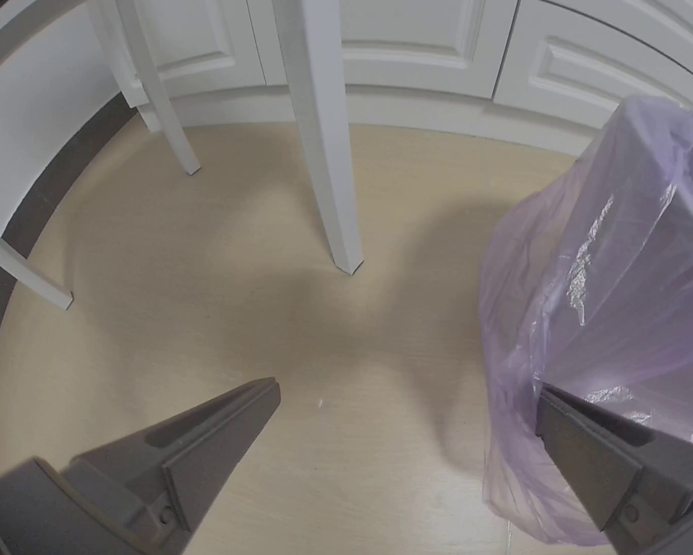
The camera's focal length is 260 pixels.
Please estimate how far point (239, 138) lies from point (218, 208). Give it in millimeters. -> 190 mm.
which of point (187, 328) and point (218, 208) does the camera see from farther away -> Point (218, 208).
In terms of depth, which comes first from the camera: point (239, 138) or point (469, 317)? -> Point (469, 317).
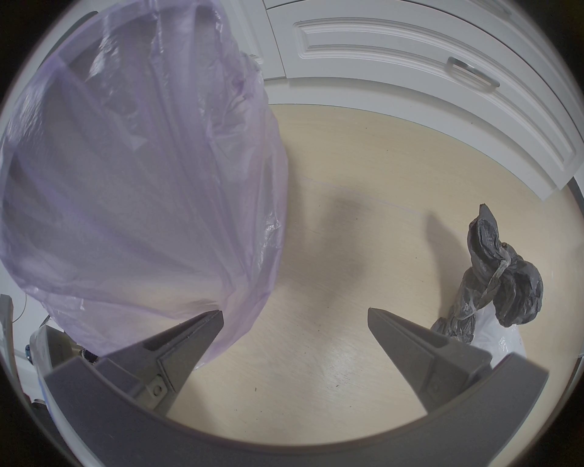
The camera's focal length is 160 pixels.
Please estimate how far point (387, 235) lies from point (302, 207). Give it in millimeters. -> 131 mm.
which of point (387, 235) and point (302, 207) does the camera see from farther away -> Point (302, 207).
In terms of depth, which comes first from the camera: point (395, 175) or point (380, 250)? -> Point (380, 250).
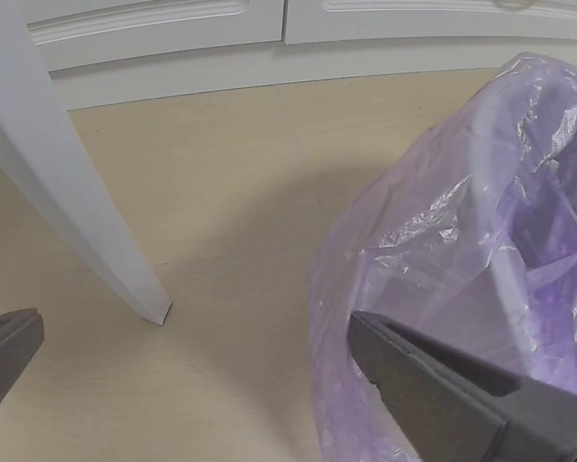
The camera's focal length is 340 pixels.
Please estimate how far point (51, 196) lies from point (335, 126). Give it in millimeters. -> 408 mm.
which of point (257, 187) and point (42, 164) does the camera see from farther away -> Point (257, 187).
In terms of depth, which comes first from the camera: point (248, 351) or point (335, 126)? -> Point (248, 351).
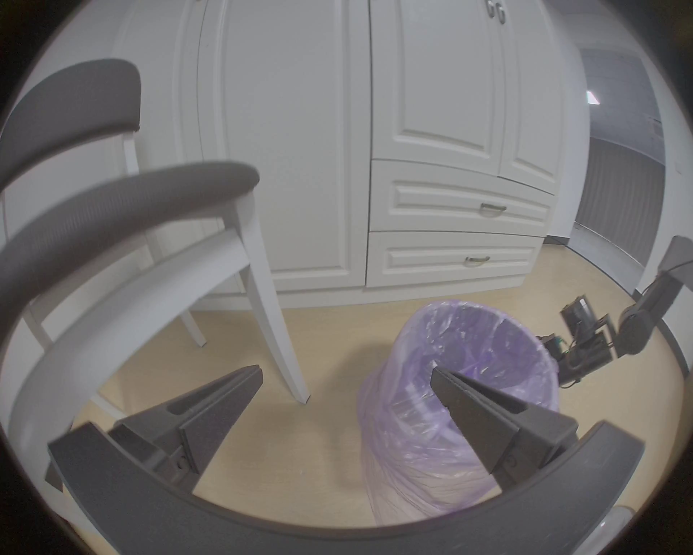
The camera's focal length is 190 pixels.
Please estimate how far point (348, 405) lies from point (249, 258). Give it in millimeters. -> 366 mm.
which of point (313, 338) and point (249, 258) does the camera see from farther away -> Point (313, 338).
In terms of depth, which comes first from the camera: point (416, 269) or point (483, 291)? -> Point (416, 269).
